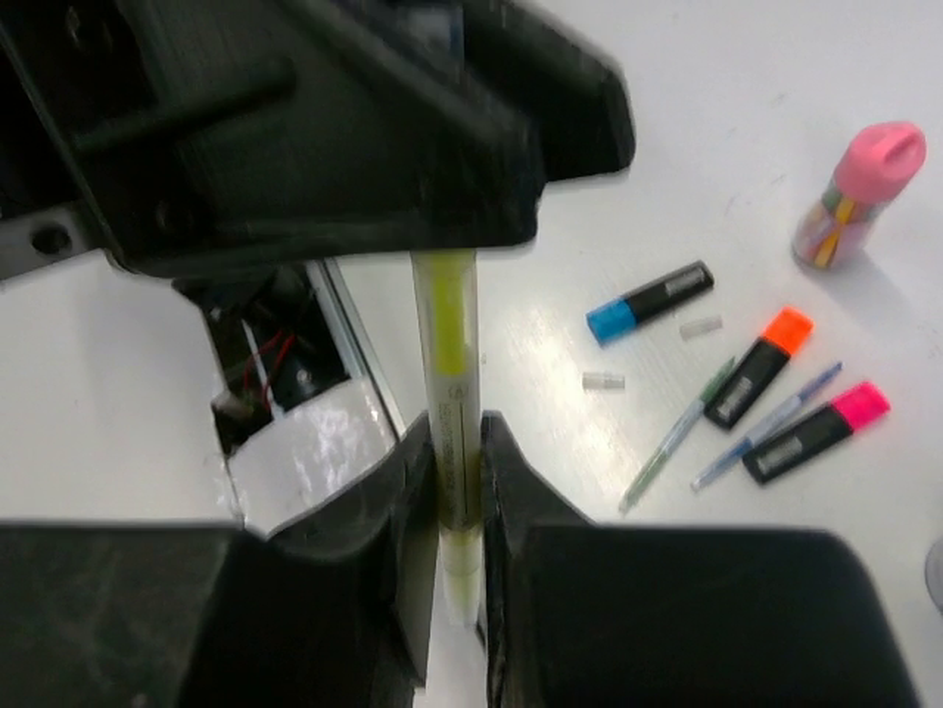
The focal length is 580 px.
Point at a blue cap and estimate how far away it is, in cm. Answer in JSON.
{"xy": [610, 320], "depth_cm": 46.5}
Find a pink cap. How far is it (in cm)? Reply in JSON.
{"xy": [861, 404], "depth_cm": 40.3}
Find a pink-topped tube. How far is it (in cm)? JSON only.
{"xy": [855, 193], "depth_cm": 36.9}
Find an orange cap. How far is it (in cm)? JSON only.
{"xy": [789, 329], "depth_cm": 43.2}
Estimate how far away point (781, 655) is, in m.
0.03
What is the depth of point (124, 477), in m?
0.52
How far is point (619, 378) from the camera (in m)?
0.46
